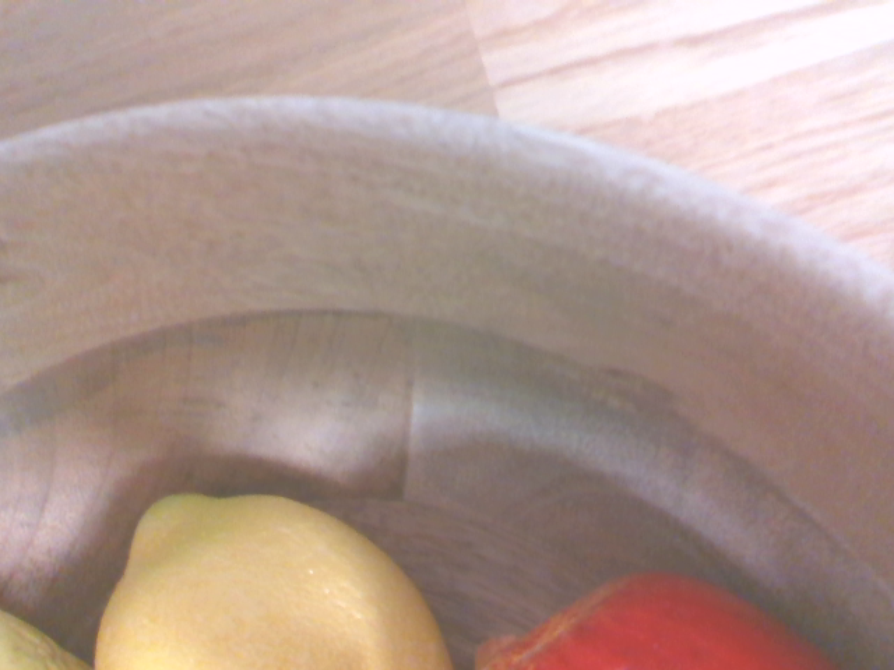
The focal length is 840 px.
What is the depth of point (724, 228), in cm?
11.6
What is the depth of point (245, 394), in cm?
18.2
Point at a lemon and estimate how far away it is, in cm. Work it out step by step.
Pixel: (266, 593)
Endpoints: (119, 582), (409, 582)
Span in pixels = 409 − 119 = 290 px
Actual span ≈ 6.0 cm
Depth = focal length × actual span / span in pixels = 840 × 6.0 / 290 = 17.4 cm
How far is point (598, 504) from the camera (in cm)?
17.7
